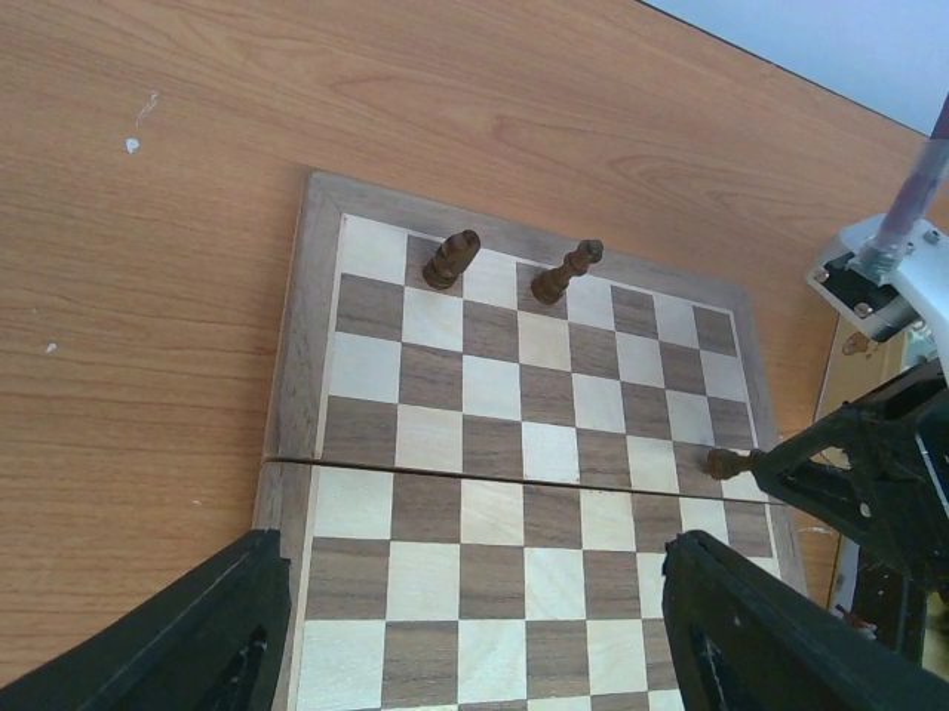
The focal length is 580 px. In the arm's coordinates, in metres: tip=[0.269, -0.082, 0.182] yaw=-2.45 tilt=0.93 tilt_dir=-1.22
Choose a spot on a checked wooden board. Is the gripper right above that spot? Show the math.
Checked wooden board: pixel (498, 448)
Where the gripper would land: (320, 595)
Error right in the picture ≈ 0.076 m
Error up in the picture ≈ 0.065 m
Picture right, in the arm's axes = (cos(yaw), sin(yaw)) = (cos(-2.45), sin(-2.45)) = (-0.770, -0.638)
Picture up, in the arm's axes = (-sin(yaw), cos(yaw)) = (0.638, -0.770)
Move = error right × picture right + error up × picture up = 0.076 × (-0.770, -0.638) + 0.065 × (0.638, -0.770) = (-0.017, -0.099) m
Target = tip + move = (0.269, -0.082) + (-0.017, -0.099) = (0.252, -0.181) m
Length of the move = √((-0.017)² + (-0.099)²) = 0.100 m
Lined up (within 0.02 m)? 0.100 ≥ 0.02, so no
